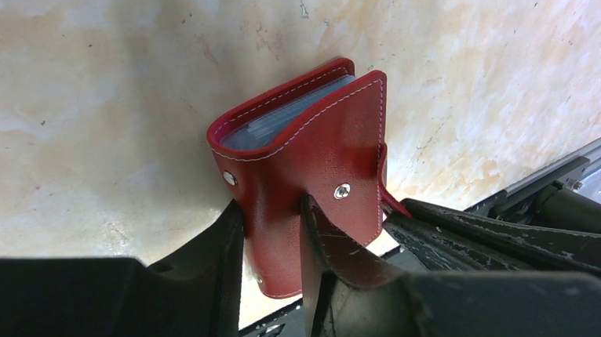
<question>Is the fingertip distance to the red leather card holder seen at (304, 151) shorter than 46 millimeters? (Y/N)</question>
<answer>Y</answer>
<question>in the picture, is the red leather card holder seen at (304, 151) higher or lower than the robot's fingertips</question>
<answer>higher</answer>
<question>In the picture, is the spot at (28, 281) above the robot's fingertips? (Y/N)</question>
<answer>N</answer>
